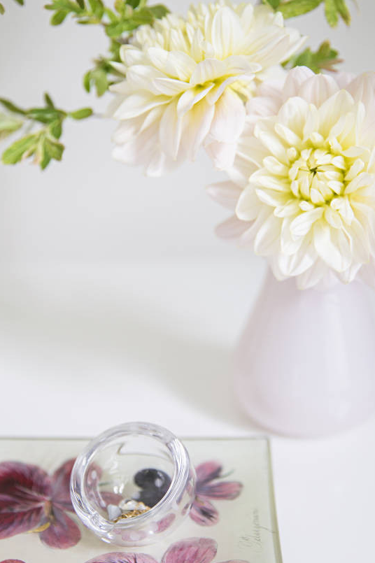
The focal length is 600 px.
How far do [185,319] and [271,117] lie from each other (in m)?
0.30

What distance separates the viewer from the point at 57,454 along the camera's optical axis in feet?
1.43

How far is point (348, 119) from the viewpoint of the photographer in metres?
0.31

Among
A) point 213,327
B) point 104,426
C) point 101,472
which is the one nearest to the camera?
point 101,472

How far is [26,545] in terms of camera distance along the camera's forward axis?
373mm

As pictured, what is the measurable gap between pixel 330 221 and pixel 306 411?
17cm

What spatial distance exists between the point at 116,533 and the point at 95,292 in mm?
319

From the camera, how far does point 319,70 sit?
37 cm

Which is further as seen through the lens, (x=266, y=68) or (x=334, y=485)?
(x=334, y=485)

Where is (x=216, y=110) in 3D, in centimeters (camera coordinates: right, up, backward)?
(2, 9, -32)

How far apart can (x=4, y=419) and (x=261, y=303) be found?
23 centimetres

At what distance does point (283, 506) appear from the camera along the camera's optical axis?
407 millimetres

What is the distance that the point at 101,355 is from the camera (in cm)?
55

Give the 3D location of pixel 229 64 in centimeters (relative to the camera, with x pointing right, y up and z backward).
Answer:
(2, 11, -31)

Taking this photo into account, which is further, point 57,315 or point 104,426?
point 57,315

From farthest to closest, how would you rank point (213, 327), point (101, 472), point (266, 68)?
1. point (213, 327)
2. point (101, 472)
3. point (266, 68)

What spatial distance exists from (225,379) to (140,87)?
27cm

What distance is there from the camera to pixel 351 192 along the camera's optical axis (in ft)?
1.04

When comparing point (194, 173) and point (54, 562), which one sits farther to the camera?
point (194, 173)

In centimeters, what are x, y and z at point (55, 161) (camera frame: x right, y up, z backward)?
(-13, 12, -62)

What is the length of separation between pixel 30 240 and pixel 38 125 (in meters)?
0.13

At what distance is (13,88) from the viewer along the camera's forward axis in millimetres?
589

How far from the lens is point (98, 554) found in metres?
0.37
